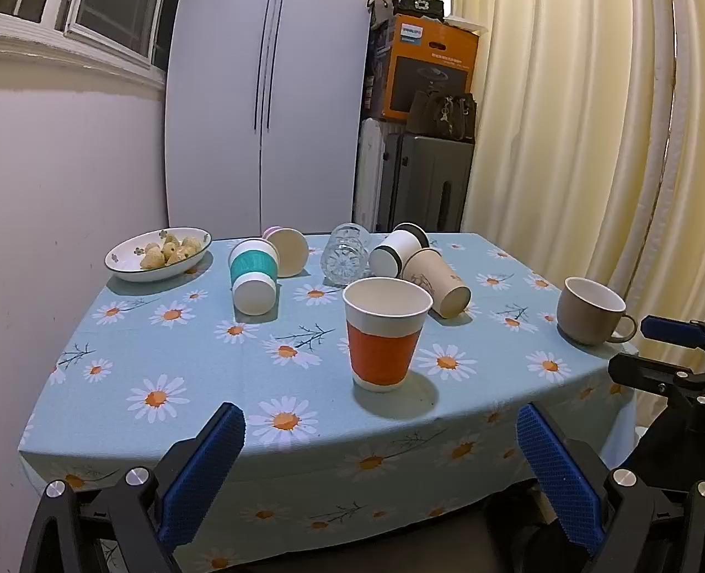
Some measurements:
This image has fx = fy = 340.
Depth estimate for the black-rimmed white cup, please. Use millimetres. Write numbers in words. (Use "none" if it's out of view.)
five hundred thirteen millimetres
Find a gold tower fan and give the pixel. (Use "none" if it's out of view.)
none
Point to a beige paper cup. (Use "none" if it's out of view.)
[437, 282]
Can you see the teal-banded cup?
yes
